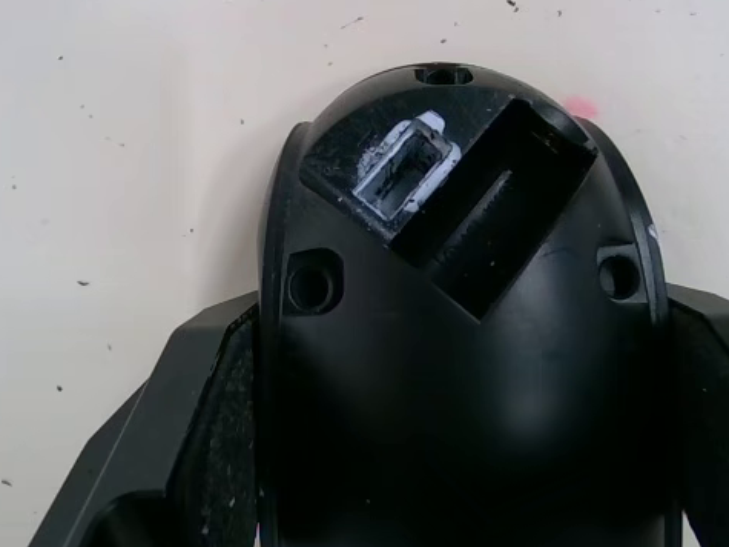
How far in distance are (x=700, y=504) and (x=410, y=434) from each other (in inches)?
1.49

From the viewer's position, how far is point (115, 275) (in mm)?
108

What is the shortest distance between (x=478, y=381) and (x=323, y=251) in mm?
26

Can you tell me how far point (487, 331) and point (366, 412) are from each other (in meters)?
0.018

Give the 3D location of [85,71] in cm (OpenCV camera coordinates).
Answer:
(-5.3, -3.8, 11.4)

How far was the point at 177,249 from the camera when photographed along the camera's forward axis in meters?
0.107

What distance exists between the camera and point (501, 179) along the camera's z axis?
84mm

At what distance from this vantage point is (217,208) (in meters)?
0.108

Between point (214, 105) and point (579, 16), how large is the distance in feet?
0.231

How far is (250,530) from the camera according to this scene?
0.260 feet

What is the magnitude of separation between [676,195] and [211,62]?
0.088 meters

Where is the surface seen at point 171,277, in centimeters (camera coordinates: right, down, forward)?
(-3.3, 0.1, 10.7)

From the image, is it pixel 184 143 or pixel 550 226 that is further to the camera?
pixel 184 143

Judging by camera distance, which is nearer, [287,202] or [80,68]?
[287,202]

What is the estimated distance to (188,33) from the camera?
11.4cm

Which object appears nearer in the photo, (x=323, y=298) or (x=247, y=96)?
(x=323, y=298)

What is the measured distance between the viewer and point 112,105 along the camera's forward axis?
0.113 meters

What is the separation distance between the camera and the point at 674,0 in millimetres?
109

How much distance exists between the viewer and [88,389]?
10.5 cm

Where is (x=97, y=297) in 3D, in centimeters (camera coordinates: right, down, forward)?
(-4.6, 0.4, 10.7)
